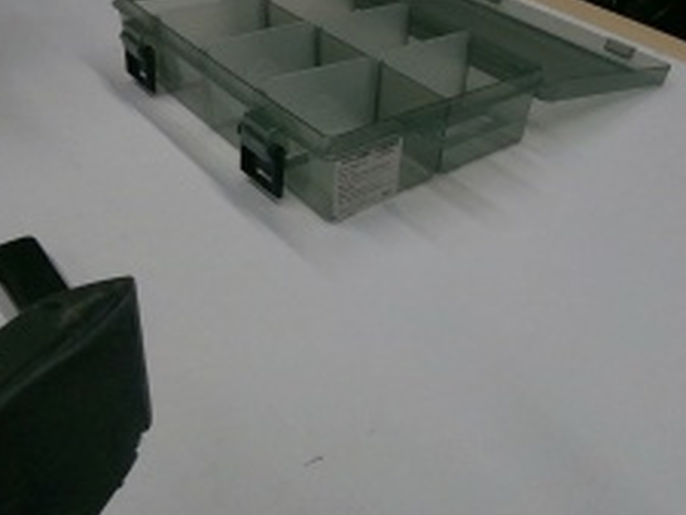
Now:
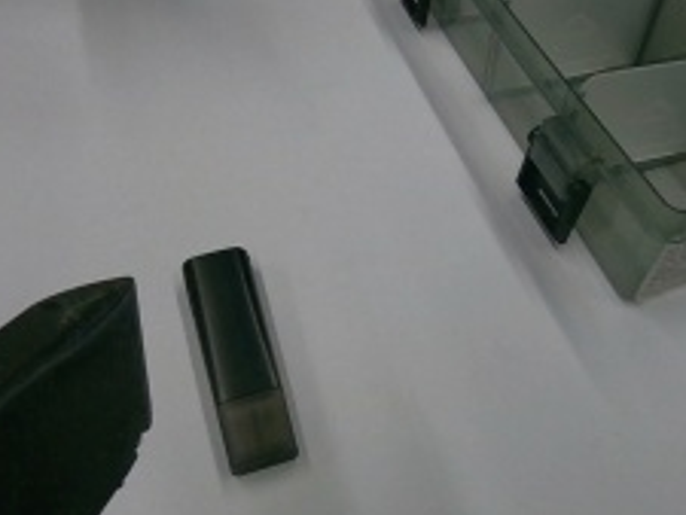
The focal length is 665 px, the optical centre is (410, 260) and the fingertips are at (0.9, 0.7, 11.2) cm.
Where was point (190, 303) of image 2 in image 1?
[0, 285]
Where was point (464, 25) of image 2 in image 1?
[188, 89]
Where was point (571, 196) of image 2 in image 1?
[272, 158]
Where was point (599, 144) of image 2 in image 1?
[282, 119]
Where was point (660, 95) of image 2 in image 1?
[322, 91]
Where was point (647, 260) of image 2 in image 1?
[329, 183]
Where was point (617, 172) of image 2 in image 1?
[292, 128]
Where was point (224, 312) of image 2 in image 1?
[32, 286]
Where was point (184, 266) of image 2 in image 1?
out of view
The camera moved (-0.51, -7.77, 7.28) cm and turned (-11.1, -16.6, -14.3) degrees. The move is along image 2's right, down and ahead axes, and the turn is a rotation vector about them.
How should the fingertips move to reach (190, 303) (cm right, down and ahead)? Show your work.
In image 1: (0, 285)
Lens distortion: small
Corrected for the turn = (0, 285) rotated by (11.1, 16.6, 14.3) degrees = (245, 90)
Shift in y = 90 − 303 = -213 px
Pixels from centre = 90 − 260 = -170 px
Depth = (focal length × move down − pixels from centre × move ahead) ÷ shift = (665 × (-7.77) − (-170) × 7.28) ÷ (-213) = (-5167.05 − (-1237.6)) ÷ (-213) = -3929.45 ÷ (-213) = 18.4 cm
Right of the camera = (x − centre x) × depth ÷ focal length = (190 − 410) × 18.4 ÷ 665 = -6.1 cm
Down from the camera = (y − centre y) × depth ÷ focal length = (303 − 260) × 18.4 ÷ 665 = 1.2 cm
From the fingertips = (right, down, depth) − fingertips = (-6.1, 1.2, 18.4) − (0.9, 0.7, 11.2) = (-7.0, 0.5, 7.2) cm
Between the fingers? no
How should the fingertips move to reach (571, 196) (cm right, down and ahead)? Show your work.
In image 1: (272, 158)
Lens distortion: small
Corrected for the turn = (272, 158) rotated by (11.1, 16.6, 14.3) degrees = (511, 15)
Shift in y = 15 − 196 = -181 px
Pixels from centre = 15 − 260 = -245 px
Depth = (focal length × move down − pixels from centre × move ahead) ÷ shift = (665 × (-7.77) − (-245) × 7.28) ÷ (-181) = (-5167.05 − (-1783.6)) ÷ (-181) = -3383.45 ÷ (-181) = 18.7 cm
Right of the camera = (x − centre x) × depth ÷ focal length = (571 − 410) × 18.7 ÷ 665 = 4.5 cm
Down from the camera = (y − centre y) × depth ÷ focal length = (196 − 260) × 18.7 ÷ 665 = -1.8 cm
From the fingertips = (right, down, depth) − fingertips = (4.5, -1.8, 18.7) − (0.9, 0.7, 11.2) = (3.6, -2.5, 7.5) cm
Between the fingers? no
